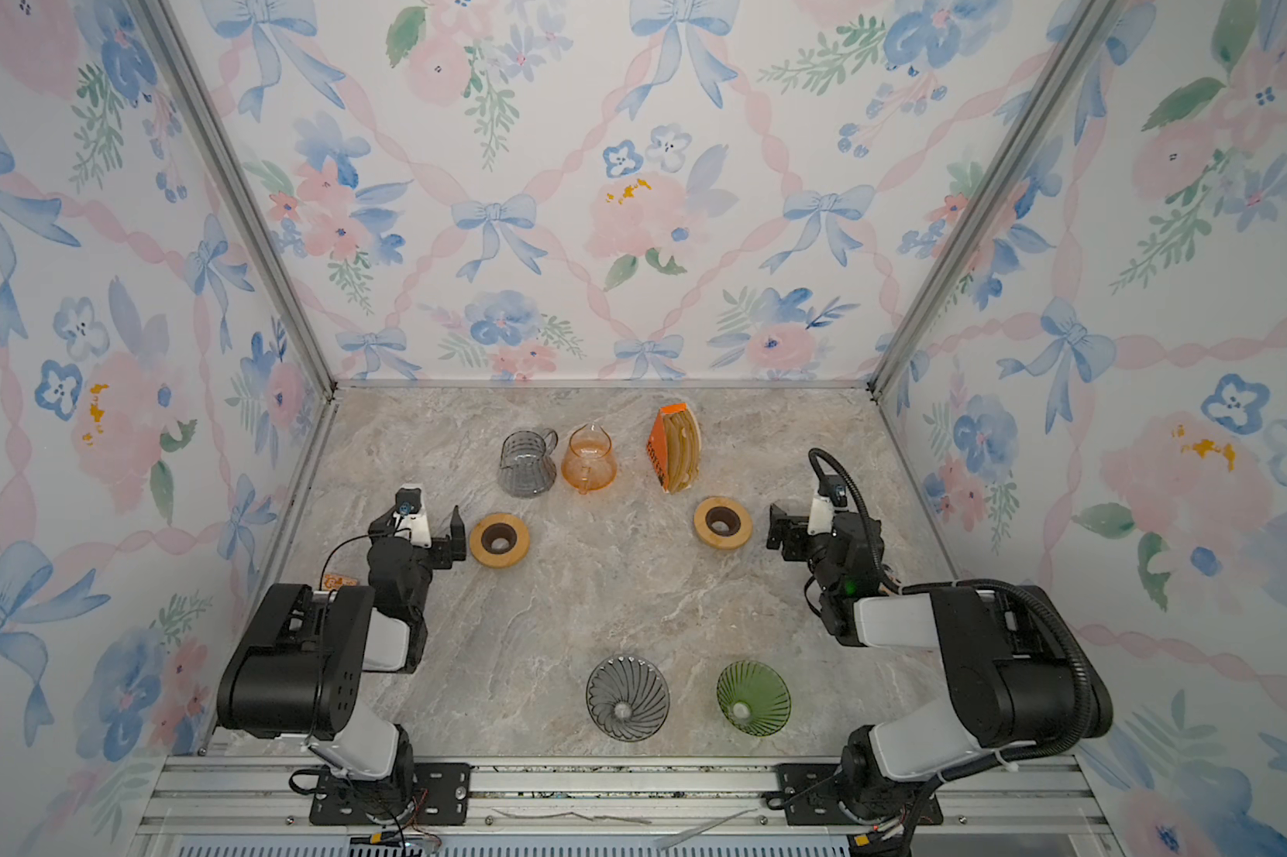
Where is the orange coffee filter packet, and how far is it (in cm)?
(674, 440), 105.0 cm
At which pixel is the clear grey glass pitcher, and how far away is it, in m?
(526, 468), 1.005 m
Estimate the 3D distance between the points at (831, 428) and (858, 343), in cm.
19.9
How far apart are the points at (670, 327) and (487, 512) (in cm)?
52.6
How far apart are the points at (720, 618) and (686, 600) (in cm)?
5.9
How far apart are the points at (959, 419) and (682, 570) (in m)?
0.576
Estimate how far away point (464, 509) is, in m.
1.048
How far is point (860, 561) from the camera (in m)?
0.731
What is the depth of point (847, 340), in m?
1.209
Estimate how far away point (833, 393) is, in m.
1.246
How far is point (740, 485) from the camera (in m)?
1.088
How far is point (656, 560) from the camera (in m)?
0.984
